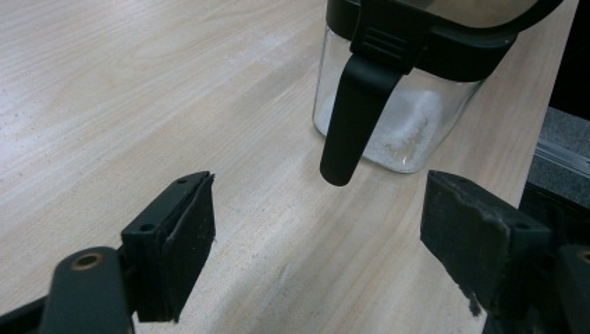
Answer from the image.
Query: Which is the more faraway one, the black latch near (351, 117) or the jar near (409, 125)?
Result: Between the black latch near (351, 117) and the jar near (409, 125), the one lying at greater depth is the jar.
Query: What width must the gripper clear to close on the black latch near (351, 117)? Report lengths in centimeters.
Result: Width-wise, the black latch near (351, 117) comes in at 1.7 cm.
